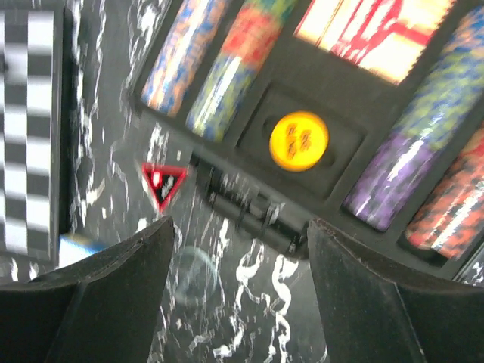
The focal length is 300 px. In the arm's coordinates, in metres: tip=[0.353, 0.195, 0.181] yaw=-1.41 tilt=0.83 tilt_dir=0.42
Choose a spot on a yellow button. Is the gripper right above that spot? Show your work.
Yellow button: pixel (299, 138)
Where the gripper would land: (274, 198)
Error right in the image: about 0.020 m
Error up in the image: about 0.053 m
Image right, in the arm's axes = (cos(yaw), sin(yaw)) = (cos(-1.41), sin(-1.41)) = (0.160, -0.987)
Image up, in the arm's axes = (-sin(yaw), cos(yaw)) = (0.987, 0.160)
Move = error right * image right + error up * image up = 0.020 * (0.160, -0.987) + 0.053 * (0.987, 0.160) = (0.056, -0.011) m
Goal = tip + move = (0.353, 0.195) + (0.056, -0.011) = (0.409, 0.184) m
Distance to move = sqrt(0.056^2 + (-0.011)^2) = 0.057 m
Lined up (within 0.02 m)? 0.057 >= 0.02, so no
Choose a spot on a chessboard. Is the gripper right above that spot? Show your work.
Chessboard: pixel (34, 91)
Where the gripper would land: (274, 198)
Error right in the image: about -0.294 m
Error up in the image: about 0.116 m
Image right, in the arm's axes = (cos(yaw), sin(yaw)) = (cos(-1.41), sin(-1.41)) = (0.160, -0.987)
Image up, in the arm's axes = (-sin(yaw), cos(yaw)) = (0.987, 0.160)
Move = error right * image right + error up * image up = -0.294 * (0.160, -0.987) + 0.116 * (0.987, 0.160) = (0.067, 0.309) m
Goal = tip + move = (0.353, 0.195) + (0.067, 0.309) = (0.420, 0.504) m
Distance to move = sqrt(0.067^2 + 0.309^2) = 0.316 m
Lined up (within 0.02 m)? 0.316 >= 0.02, so no
